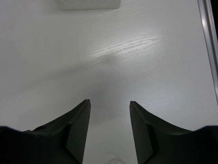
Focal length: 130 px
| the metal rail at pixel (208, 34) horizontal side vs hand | Right. |
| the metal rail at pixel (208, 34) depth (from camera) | 0.283m. |
